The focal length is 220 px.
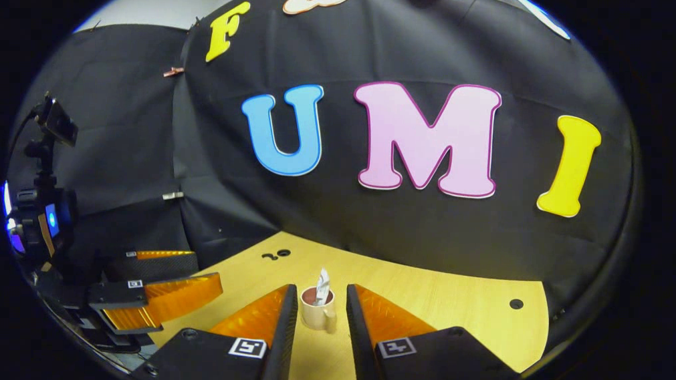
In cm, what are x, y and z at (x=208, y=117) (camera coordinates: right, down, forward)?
(-55.8, -36.7, 76.8)

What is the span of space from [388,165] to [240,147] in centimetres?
56.1

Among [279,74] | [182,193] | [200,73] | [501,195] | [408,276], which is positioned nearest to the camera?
[501,195]

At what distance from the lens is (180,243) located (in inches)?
35.07

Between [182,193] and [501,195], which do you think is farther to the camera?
[182,193]

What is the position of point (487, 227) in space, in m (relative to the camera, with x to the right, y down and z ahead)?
(0.400, 0.110, 0.462)

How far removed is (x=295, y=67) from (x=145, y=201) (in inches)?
37.70

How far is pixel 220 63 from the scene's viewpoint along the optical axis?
628 millimetres

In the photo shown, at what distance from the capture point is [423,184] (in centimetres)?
50.9

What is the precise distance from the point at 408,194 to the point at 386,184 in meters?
0.064

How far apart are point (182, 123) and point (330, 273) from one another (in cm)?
104.0

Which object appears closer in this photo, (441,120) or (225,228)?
(441,120)

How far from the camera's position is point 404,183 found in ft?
1.753

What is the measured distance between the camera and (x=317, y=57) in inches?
19.28

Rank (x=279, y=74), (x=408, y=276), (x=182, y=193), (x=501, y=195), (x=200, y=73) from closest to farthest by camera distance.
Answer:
(x=501, y=195) → (x=279, y=74) → (x=408, y=276) → (x=200, y=73) → (x=182, y=193)

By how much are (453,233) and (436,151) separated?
258 mm

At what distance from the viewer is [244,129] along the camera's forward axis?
70.0 centimetres

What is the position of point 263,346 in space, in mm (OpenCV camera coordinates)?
(-29, 74, 62)

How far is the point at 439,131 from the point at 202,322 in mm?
804

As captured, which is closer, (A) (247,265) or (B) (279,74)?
(B) (279,74)

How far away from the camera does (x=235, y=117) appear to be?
2.286 feet

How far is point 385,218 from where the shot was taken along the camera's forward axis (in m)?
0.613

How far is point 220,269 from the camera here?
0.641 meters
